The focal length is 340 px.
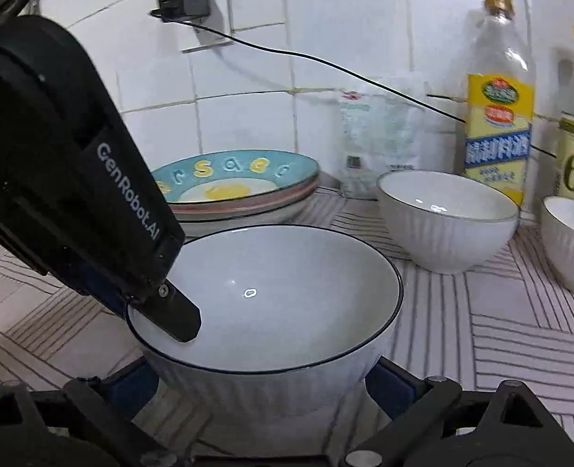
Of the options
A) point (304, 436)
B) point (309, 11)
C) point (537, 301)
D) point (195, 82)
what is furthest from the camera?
point (195, 82)

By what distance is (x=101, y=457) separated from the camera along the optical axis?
0.151ft

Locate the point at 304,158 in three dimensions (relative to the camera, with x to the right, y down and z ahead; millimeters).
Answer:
(21, -89, 405)

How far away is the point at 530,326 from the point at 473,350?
6.1 cm

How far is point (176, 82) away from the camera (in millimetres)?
478

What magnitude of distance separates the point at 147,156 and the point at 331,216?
0.360 metres

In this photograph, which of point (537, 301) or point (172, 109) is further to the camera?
point (172, 109)

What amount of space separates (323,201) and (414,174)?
0.127 meters

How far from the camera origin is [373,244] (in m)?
0.305

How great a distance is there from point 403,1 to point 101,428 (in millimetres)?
460

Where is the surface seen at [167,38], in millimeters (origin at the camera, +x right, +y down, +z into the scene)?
(-172, -302, 448)

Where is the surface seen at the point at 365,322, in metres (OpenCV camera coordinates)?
(0.034, 0.037, 0.142)

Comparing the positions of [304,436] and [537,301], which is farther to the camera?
[537,301]

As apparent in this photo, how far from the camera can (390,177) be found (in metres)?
0.293

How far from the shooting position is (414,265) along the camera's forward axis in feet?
0.890

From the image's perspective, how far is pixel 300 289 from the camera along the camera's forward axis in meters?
0.175

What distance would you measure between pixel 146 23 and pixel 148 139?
0.660 ft

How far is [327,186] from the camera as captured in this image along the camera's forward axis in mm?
464

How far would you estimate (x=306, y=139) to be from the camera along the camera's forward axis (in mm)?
453

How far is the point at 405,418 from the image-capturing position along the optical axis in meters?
0.067

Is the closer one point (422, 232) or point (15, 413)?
point (15, 413)

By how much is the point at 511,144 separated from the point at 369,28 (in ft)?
0.693

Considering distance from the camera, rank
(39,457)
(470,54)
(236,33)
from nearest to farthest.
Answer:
(39,457)
(470,54)
(236,33)
